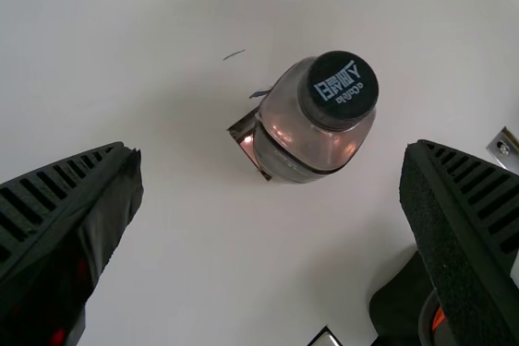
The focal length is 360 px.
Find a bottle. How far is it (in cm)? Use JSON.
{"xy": [317, 113], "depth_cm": 17.9}
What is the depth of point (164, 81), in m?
0.329
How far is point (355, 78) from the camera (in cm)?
18.3
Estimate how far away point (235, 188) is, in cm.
31.6
